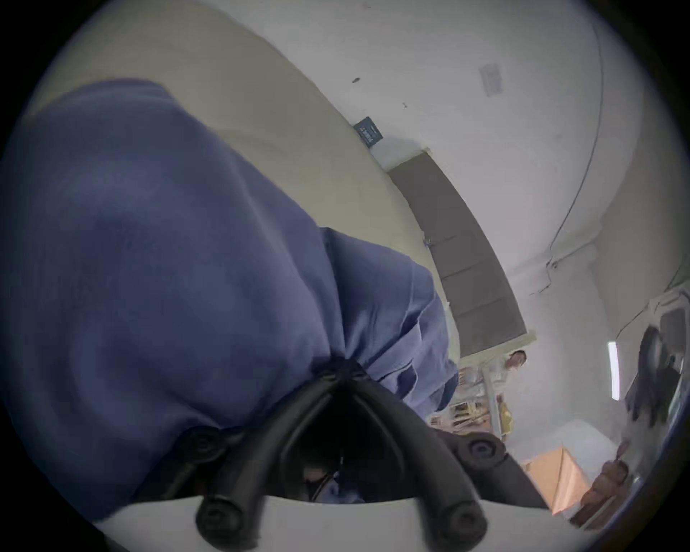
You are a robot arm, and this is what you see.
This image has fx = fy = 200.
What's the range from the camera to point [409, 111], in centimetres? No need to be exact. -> 88 centimetres
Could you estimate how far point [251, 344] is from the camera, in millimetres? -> 81 millimetres
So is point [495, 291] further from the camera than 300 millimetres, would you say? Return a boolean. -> true
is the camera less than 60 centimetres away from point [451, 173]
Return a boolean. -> false
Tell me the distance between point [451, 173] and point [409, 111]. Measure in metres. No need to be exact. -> 0.64 metres
